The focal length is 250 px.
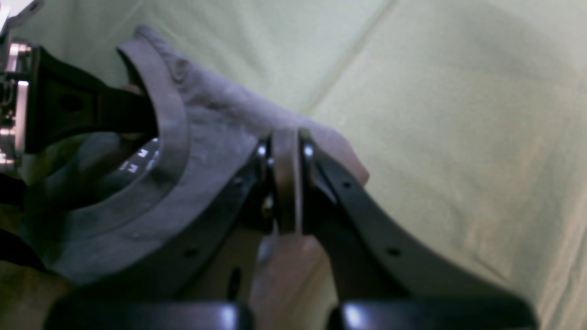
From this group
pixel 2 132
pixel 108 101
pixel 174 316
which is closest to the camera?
pixel 174 316

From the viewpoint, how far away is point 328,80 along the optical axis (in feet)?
0.781

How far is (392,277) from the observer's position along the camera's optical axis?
0.165ft

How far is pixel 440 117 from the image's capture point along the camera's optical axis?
0.219 meters

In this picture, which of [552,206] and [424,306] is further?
[552,206]

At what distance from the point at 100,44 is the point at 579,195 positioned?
1.532 ft

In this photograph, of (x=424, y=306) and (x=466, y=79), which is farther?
(x=466, y=79)

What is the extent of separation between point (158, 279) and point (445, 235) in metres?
0.206

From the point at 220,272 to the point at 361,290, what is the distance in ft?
0.122

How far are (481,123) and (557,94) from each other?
7.6 centimetres

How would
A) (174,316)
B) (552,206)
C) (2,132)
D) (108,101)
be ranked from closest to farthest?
(174,316), (2,132), (108,101), (552,206)

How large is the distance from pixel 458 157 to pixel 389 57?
112 mm

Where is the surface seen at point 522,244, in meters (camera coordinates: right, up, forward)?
(0.172, -0.060, 0.187)

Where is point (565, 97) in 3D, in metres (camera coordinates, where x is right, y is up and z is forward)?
(0.238, 0.060, 0.216)

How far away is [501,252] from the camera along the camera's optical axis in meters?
0.187

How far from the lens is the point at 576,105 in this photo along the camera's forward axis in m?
0.213

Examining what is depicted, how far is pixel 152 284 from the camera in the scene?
0.049 meters

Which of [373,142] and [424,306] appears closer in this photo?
[424,306]

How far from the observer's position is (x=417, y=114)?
222mm

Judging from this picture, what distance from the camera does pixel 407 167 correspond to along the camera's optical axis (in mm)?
209

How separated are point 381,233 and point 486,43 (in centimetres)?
27.3

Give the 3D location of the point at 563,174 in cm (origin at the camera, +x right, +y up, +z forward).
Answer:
(21.6, -0.7, 19.8)

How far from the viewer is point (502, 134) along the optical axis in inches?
8.29
